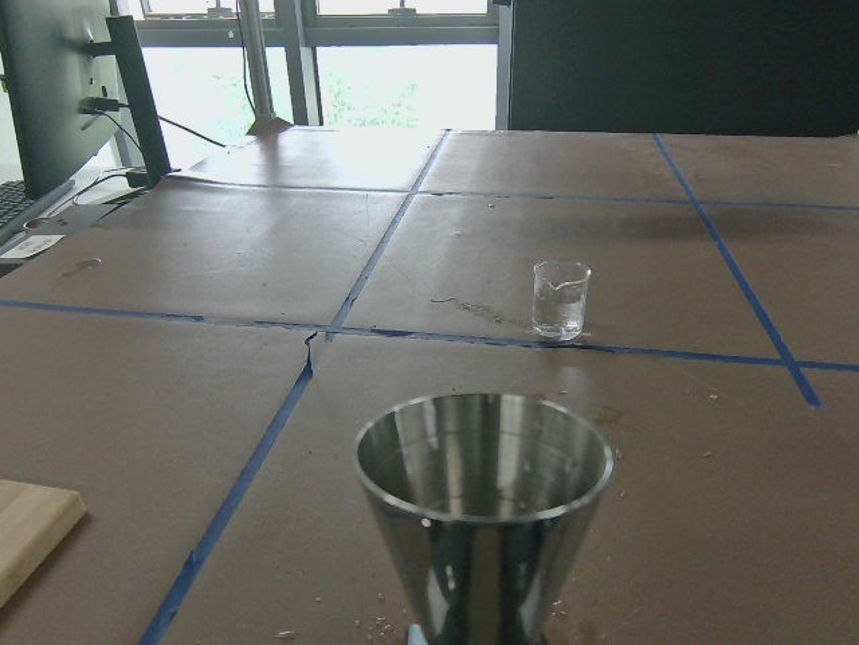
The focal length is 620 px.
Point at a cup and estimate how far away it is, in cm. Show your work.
Pixel: (561, 316)
Opposite edges: (533, 299), (584, 301)
Apparent size = sqrt((584 - 533)^2 + (301 - 299)^2) = 51 px
Physical size: about 4.5 cm
Distance from the camera = focal length * physical size / apparent size = 620 * 4.5 / 51 = 54.7 cm
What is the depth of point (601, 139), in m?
1.18
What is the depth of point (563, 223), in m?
0.81
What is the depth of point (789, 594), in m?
0.33
